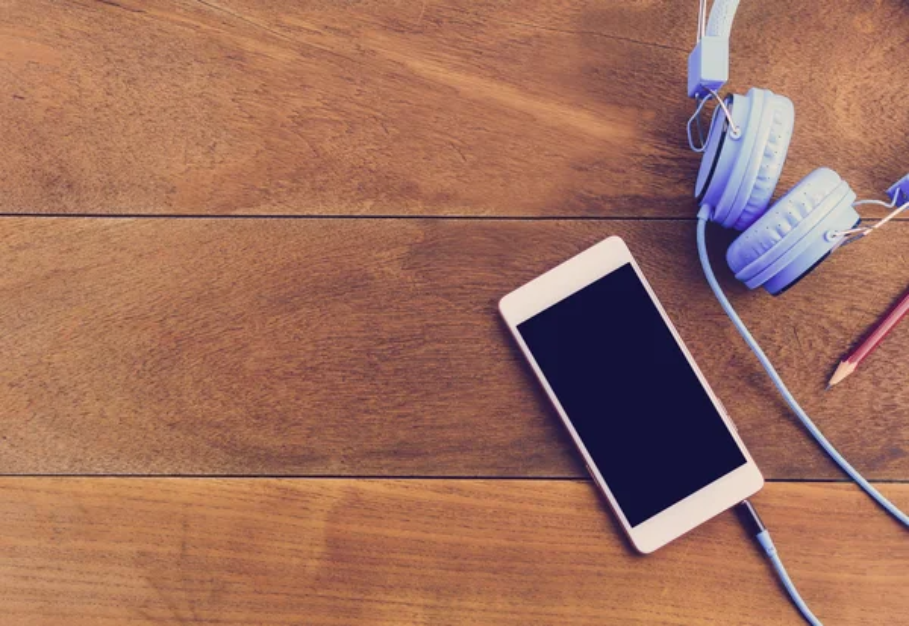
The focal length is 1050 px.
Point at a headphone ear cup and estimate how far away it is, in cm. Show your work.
Position in the image: (747, 158)
Opposite edges: (723, 226), (771, 91)
Apparent span = √((771 - 723)² + (226 - 91)²) = 143 px
True span ≈ 6.6 cm
Depth = focal length · true span / apparent span = 1050 · 6.6 / 143 = 48.5 cm
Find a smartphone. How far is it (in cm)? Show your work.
Position in the image: (629, 394)
Opposite edges: (556, 267), (705, 519)
Apparent span = √((705 - 556)² + (519 - 267)²) = 293 px
True span ≈ 14.8 cm
Depth = focal length · true span / apparent span = 1050 · 14.8 / 293 = 53.0 cm
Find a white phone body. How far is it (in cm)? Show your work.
Position in the image: (690, 503)
Opposite edges: (553, 270), (702, 522)
Apparent span = √((702 - 553)² + (522 - 270)²) = 293 px
True span ≈ 14.8 cm
Depth = focal length · true span / apparent span = 1050 · 14.8 / 293 = 53.0 cm
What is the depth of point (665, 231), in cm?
54.0
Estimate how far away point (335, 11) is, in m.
0.538
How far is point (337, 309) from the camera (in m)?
0.540
